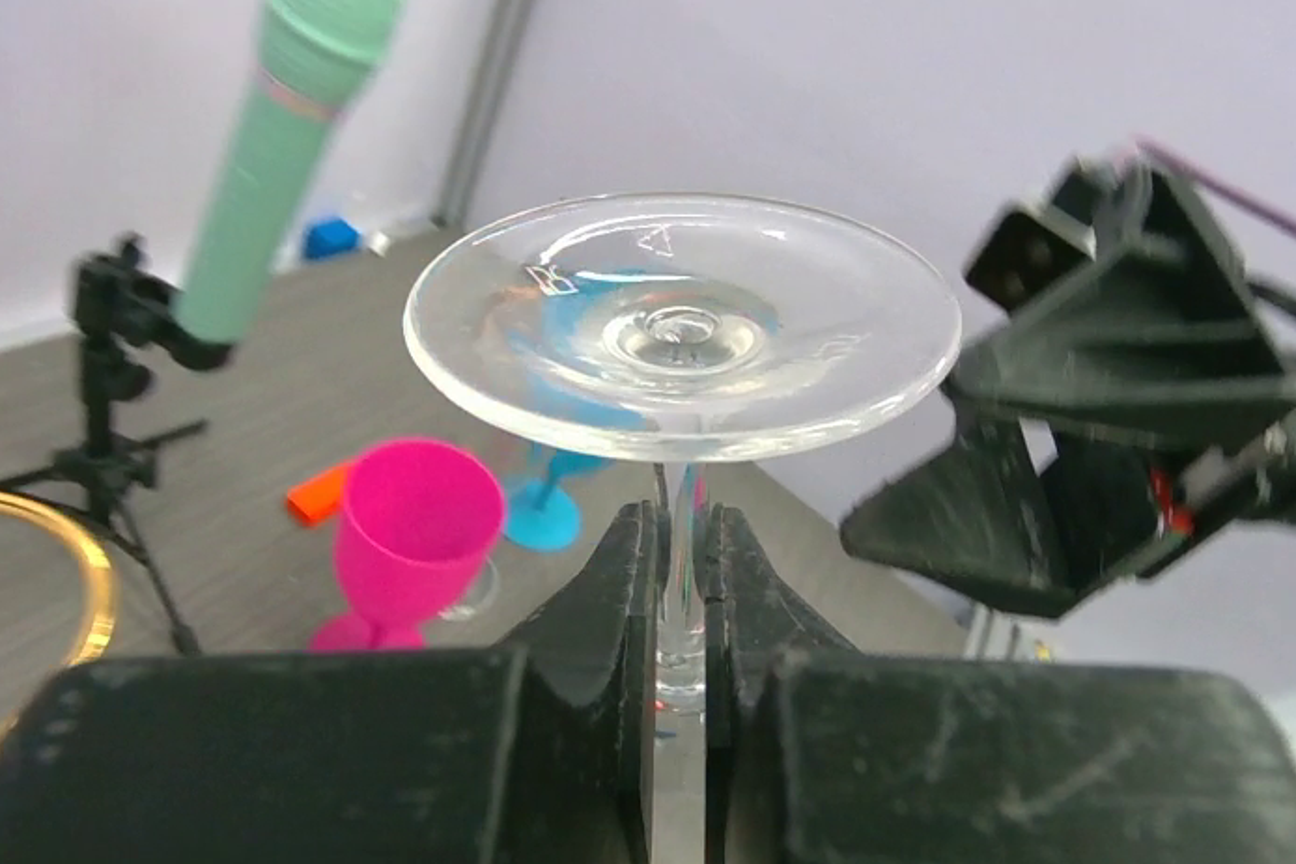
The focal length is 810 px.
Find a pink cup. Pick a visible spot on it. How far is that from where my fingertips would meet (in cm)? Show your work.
Where the fingertips would meet: at (673, 527), depth ≈ 14.9 cm
Pink cup: at (424, 499), depth ≈ 45.4 cm
Forward = object depth − fingertip depth = 45.4 − 14.9 = 30.5 cm
Right of the fingertips ≈ -14.7 cm
Down from the fingertips ≈ 2.2 cm
Distance = √(forward² + right² + down²) = √(30.5² + (-14.7)² + 2.2²) = 33.9 cm
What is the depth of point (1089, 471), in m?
0.250
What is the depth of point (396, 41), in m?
0.711
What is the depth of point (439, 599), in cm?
42.2
